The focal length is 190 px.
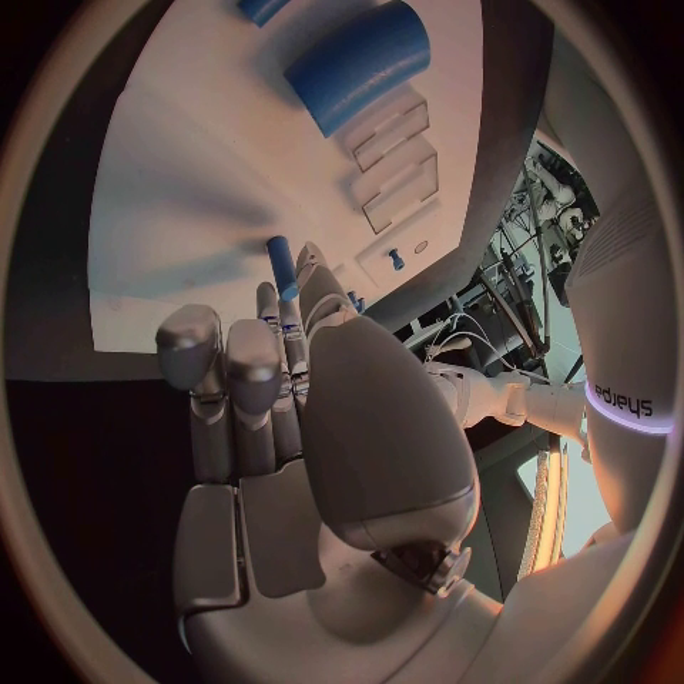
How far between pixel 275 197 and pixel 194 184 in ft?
0.18

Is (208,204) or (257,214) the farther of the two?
(257,214)

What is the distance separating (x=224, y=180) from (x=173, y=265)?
2.69 inches

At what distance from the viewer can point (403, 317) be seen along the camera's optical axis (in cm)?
59.8

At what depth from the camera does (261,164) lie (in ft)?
0.30

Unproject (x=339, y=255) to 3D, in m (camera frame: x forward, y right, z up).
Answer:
(0.203, 0.003, 0.075)

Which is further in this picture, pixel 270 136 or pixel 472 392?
pixel 472 392

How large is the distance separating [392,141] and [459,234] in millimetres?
243

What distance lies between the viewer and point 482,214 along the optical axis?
0.24 m

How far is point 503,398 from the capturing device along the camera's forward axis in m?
0.38

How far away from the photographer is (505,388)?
387mm

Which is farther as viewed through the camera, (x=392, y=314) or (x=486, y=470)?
(x=486, y=470)

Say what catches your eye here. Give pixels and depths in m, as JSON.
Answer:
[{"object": "small blue pin", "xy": [280, 264], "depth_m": 0.130}]

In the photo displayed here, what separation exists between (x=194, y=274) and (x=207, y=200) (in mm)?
58

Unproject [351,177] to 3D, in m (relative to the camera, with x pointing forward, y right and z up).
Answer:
(0.125, 0.011, 0.099)

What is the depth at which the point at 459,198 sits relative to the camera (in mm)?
185

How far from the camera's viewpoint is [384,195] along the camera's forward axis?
0.428ft

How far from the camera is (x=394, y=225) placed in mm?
193
